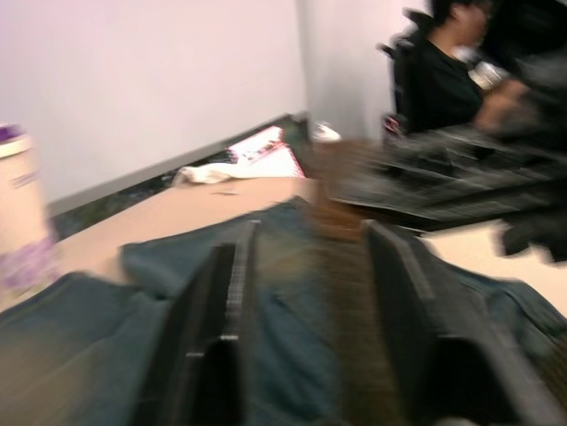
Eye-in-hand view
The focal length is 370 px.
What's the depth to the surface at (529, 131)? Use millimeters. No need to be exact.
125
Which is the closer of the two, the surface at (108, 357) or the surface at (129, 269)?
surface at (108, 357)
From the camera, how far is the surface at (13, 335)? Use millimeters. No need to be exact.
331
